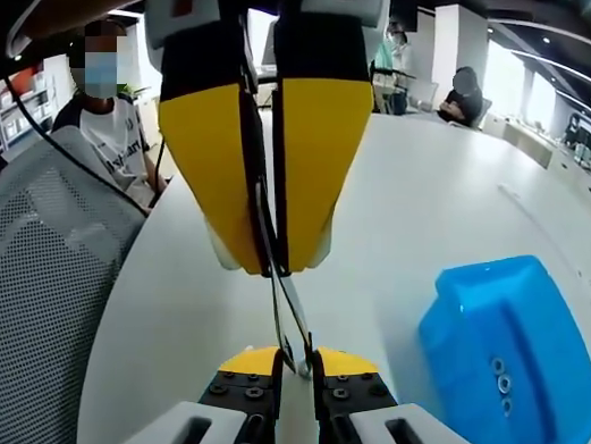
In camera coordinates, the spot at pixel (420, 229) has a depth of 0.23 meters.
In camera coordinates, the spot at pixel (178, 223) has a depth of 0.24 meters.
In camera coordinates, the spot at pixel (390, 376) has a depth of 0.12 meters.
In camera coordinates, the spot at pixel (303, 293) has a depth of 0.17 meters.
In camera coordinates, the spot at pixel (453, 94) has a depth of 1.65 meters.
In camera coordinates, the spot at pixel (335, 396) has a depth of 0.06 meters.
